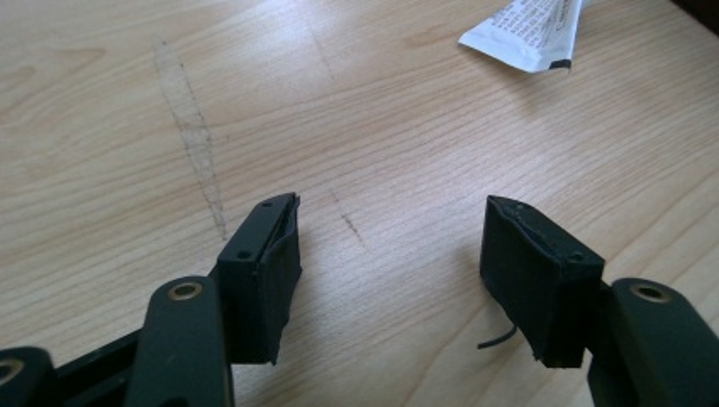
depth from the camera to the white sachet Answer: ~140 millimeters
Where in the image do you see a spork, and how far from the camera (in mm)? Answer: not in the image
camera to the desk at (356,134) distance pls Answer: ~130 millimeters
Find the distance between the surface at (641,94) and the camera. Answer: ~139 millimeters
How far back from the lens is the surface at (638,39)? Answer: ~151 millimeters
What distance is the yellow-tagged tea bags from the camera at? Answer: not in this picture
